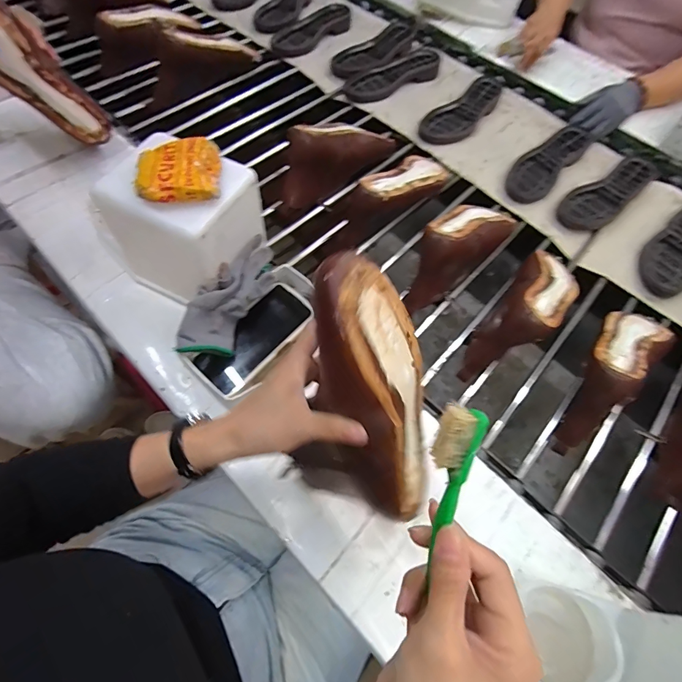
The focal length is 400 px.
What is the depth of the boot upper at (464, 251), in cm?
64.0
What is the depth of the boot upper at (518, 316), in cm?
59.9
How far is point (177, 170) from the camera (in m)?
0.432
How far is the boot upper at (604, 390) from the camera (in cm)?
56.4
